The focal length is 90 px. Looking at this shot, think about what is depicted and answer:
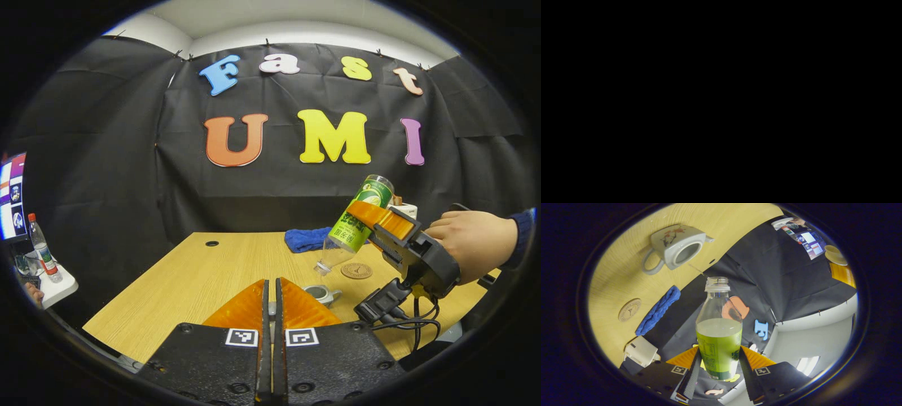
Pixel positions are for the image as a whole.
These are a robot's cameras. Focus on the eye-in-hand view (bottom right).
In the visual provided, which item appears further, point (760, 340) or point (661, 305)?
point (760, 340)

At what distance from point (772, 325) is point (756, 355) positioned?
5.250ft

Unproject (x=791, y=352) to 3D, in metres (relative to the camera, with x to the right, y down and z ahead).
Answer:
(1.846, 1.380, 1.586)

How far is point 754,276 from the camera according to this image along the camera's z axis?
1010 mm

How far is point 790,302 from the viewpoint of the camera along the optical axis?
1.027 metres

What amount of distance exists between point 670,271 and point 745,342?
1057 mm

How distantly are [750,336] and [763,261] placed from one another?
0.989m

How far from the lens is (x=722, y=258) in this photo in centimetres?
86.9

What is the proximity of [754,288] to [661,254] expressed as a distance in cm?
119.1

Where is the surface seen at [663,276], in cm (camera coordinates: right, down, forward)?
(-21.0, -12.1, 25.5)

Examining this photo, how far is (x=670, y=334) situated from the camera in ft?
1.719

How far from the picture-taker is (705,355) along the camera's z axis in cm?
10.1

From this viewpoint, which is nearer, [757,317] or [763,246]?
[763,246]

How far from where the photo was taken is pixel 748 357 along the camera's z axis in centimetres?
9.2

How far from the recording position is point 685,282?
54.9 centimetres

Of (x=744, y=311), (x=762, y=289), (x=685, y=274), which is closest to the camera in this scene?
(x=685, y=274)

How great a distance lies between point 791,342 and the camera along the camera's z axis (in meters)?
1.790
